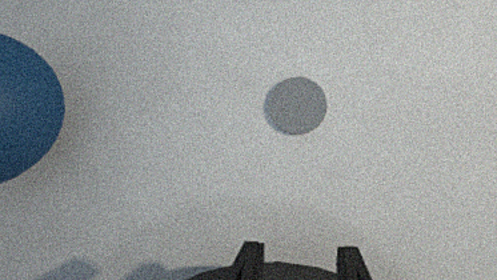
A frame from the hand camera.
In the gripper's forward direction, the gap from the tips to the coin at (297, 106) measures 7 centimeters.
